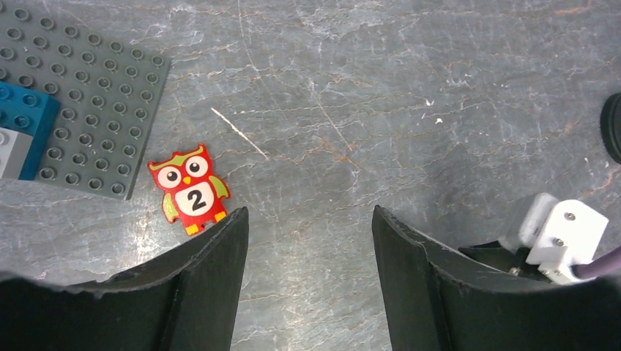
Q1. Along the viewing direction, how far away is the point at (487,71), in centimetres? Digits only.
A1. 40.4

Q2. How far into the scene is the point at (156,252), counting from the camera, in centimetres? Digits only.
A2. 26.7

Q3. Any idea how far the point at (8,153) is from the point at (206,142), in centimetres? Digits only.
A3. 13.1

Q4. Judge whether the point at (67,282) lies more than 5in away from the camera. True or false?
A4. True

